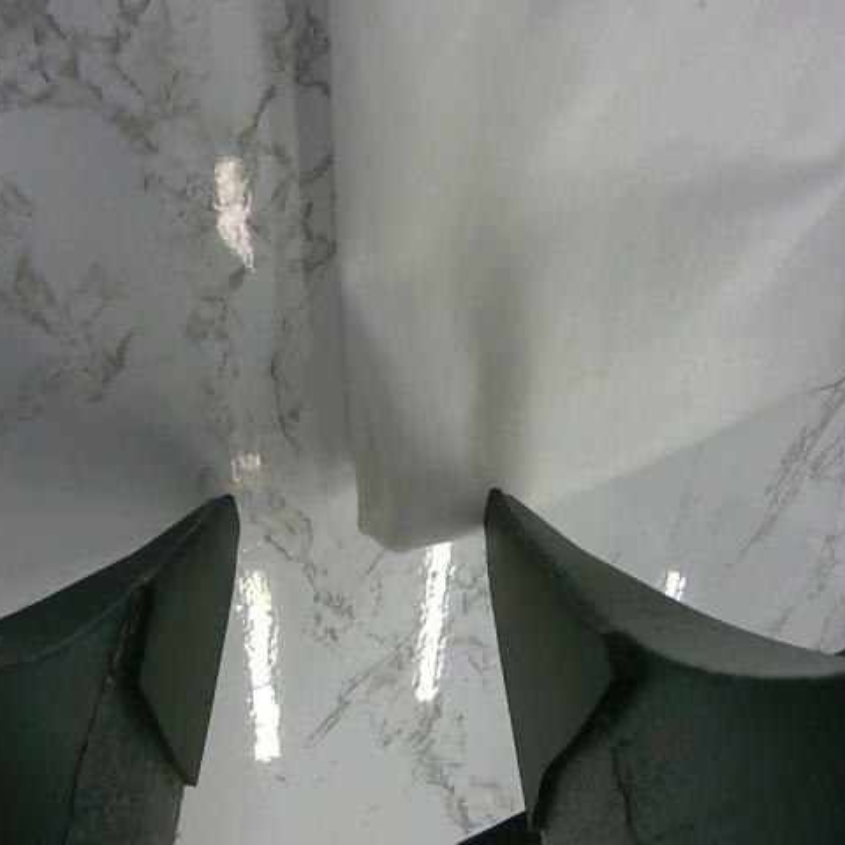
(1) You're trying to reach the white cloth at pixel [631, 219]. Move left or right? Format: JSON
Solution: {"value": "right"}
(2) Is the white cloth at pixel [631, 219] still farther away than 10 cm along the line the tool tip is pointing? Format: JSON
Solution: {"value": false}
